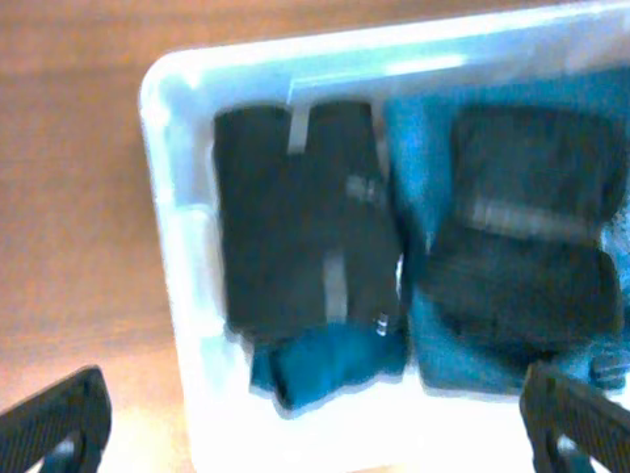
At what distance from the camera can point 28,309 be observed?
39.4cm

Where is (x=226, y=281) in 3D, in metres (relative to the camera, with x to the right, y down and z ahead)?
(-0.061, 0.031, 0.297)

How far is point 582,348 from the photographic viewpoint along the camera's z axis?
0.912ft

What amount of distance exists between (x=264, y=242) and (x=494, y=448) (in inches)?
12.35

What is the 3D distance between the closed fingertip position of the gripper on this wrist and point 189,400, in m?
0.20

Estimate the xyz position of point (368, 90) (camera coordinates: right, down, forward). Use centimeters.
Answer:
(4.3, -11.7, 34.1)

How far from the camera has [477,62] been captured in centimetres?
32.1

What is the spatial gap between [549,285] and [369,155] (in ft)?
0.49

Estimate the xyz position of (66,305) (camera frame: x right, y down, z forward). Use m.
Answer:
(-0.231, 0.064, 0.396)

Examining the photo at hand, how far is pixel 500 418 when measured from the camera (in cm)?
40.9

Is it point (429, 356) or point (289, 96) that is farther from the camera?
point (289, 96)

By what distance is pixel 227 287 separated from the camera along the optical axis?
0.968ft

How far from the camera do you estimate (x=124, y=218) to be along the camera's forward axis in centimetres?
40.3

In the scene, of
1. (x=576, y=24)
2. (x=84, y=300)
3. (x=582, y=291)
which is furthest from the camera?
(x=84, y=300)

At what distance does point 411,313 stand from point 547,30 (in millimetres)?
223

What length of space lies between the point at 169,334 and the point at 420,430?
256 millimetres

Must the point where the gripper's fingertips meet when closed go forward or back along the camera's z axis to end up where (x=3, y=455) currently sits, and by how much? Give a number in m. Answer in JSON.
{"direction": "back", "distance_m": 0.030}

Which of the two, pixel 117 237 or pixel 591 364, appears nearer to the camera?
pixel 591 364

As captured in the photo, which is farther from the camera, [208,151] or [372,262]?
[208,151]

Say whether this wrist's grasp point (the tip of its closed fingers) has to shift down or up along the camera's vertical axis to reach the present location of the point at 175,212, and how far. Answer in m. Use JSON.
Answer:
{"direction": "up", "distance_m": 0.050}

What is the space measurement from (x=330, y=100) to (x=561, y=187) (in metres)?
0.17

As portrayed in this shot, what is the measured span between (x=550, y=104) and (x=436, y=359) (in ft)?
0.65

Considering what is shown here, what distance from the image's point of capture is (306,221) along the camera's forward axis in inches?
11.39

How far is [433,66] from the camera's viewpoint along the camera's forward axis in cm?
31.8

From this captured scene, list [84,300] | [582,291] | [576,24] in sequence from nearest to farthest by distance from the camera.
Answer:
[582,291], [576,24], [84,300]

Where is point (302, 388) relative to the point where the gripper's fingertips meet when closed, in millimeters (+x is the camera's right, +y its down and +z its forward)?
(-9, 75, 210)

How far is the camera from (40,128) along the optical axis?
40.3cm
